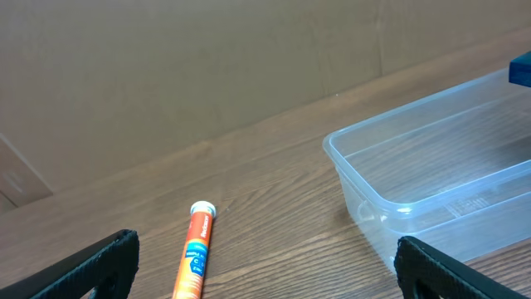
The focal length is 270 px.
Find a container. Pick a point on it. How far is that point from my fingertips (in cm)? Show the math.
Where the fingertips would meet: pixel (264, 246), depth ~ 9.5 cm
Container: pixel (432, 162), depth ~ 34.9 cm
Forward = object depth - fingertip depth = 34.9 - 9.5 = 25.4 cm
Right of the fingertips ~ 21.7 cm
Down from the fingertips ~ -1.9 cm
Distance = sqrt(forward**2 + right**2 + down**2) = sqrt(25.4**2 + 21.7**2 + (-1.9)**2) = 33.5 cm
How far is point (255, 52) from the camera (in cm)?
55.8
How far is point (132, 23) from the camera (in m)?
0.491
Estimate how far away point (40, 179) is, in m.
0.594
